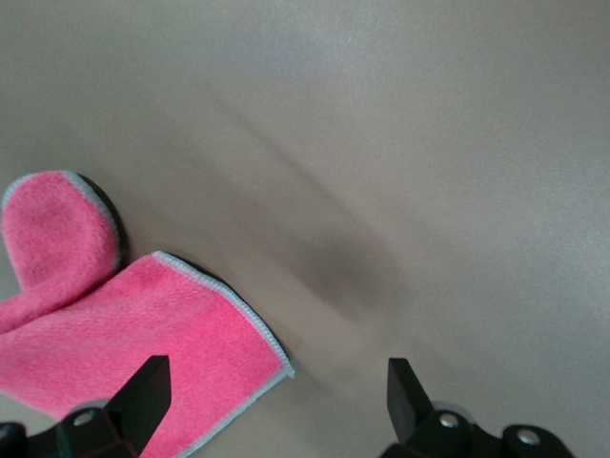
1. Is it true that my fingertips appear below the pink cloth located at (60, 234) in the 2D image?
Yes.
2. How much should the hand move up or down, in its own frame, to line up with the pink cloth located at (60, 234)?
Up: 2.0 in.
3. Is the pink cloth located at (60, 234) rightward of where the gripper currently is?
No.
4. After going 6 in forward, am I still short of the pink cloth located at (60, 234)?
No.
